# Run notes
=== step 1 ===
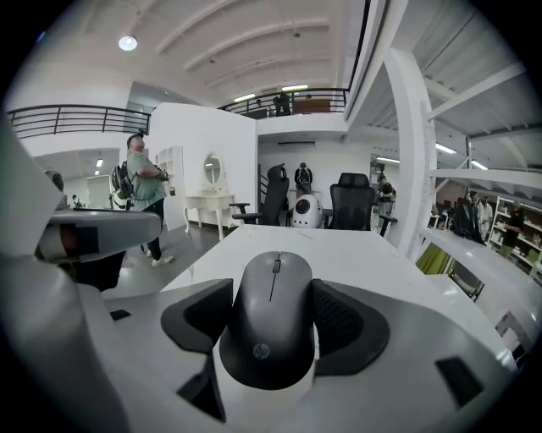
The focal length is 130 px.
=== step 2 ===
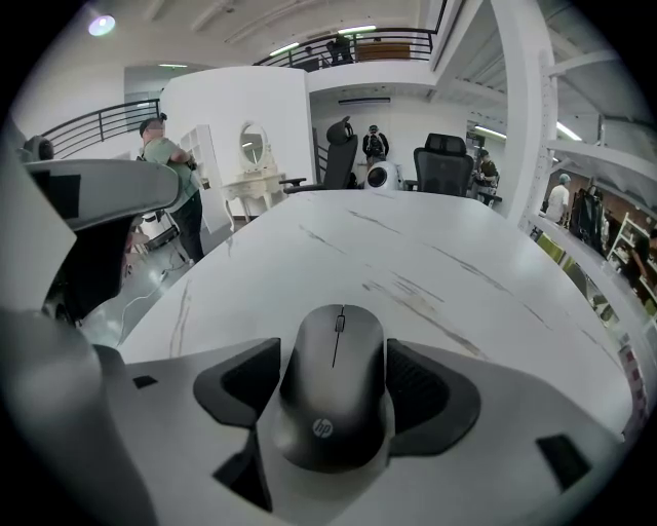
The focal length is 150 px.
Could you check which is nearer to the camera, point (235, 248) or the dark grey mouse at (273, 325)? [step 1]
The dark grey mouse at (273, 325)
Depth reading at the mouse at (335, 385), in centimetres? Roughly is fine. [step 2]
Approx. 7 centimeters
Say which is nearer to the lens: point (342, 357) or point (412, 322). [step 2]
Point (342, 357)
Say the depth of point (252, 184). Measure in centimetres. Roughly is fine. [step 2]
Approx. 168 centimeters
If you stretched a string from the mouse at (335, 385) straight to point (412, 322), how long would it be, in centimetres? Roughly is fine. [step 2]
Approx. 9 centimeters
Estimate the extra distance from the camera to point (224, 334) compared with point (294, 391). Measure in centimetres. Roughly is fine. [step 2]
Approx. 5 centimeters
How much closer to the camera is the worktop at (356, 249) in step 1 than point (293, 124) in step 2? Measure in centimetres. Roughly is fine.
105 centimeters
